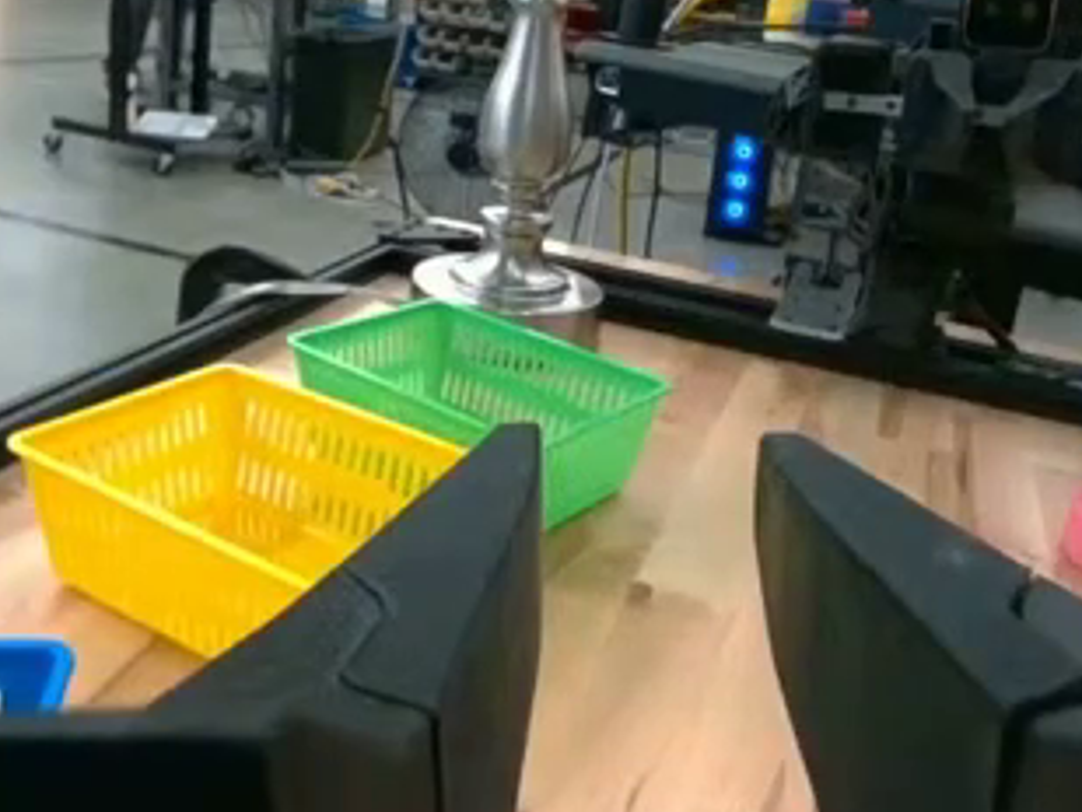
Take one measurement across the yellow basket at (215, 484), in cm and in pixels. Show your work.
Physical size ~ 14.9 cm
Edges: (55, 564), (426, 437)
Apparent size = sqrt((426 - 55)**2 + (564 - 437)**2) = 392 px
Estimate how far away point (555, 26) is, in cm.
68.9
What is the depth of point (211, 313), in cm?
67.5
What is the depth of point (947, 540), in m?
0.081
